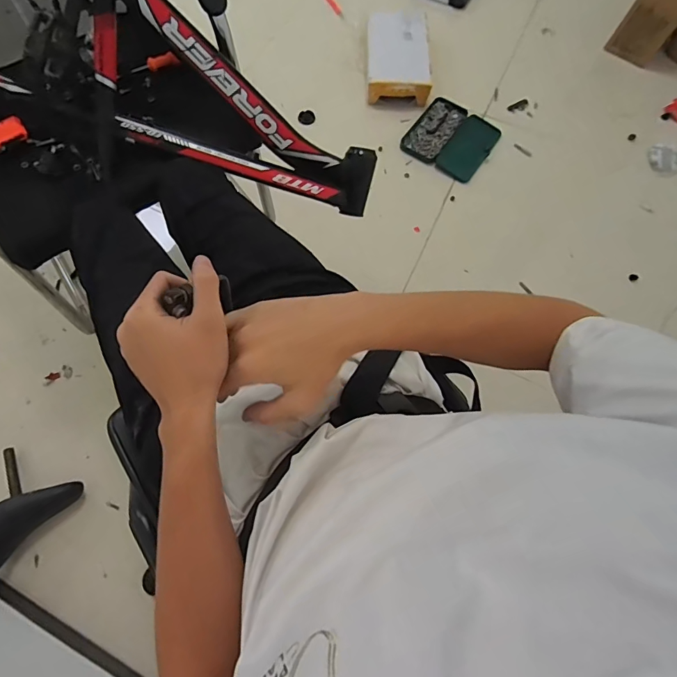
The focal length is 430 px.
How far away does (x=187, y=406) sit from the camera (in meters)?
0.314

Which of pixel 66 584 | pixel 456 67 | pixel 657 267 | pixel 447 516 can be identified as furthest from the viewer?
pixel 456 67

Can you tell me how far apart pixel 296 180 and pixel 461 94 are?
1.011 m

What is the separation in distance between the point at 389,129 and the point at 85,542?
1.372m

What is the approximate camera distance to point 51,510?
86.6 cm

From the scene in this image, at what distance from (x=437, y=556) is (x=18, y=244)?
0.731 meters

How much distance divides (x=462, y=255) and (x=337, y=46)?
89.0 cm

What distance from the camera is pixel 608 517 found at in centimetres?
23.4

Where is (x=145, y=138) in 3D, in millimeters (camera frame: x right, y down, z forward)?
(-321, -332, 661)

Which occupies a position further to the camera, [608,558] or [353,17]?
[353,17]

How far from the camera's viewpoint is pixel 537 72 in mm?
1418

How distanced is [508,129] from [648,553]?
143.6 centimetres

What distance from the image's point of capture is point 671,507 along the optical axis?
23.0 cm

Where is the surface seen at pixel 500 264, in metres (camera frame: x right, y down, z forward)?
(0.447, -0.212, 1.224)

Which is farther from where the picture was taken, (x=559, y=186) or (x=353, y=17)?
(x=353, y=17)

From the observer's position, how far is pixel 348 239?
1.176 m

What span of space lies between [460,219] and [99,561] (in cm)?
124.5

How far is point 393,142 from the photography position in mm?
1303

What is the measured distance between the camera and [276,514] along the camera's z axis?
0.332m

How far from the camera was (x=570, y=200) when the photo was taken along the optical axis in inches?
50.88

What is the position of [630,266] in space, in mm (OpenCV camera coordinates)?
(807, -205, 1259)

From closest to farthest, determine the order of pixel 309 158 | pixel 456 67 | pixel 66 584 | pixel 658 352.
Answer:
pixel 658 352 < pixel 309 158 < pixel 66 584 < pixel 456 67

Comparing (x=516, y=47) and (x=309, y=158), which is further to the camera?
(x=516, y=47)
